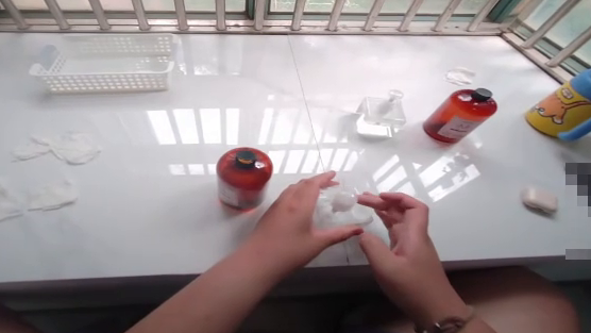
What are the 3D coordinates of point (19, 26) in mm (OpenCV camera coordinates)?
(-696, -436, 658)

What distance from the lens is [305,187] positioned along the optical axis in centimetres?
45.7

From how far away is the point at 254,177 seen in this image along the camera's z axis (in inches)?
17.68

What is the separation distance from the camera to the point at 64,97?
0.602 m

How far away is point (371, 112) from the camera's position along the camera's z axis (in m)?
0.596

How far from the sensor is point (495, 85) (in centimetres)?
87.8

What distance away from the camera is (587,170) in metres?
0.614

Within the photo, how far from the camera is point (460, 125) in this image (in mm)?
588

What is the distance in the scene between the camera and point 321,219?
0.535 metres

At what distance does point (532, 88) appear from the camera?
2.730ft
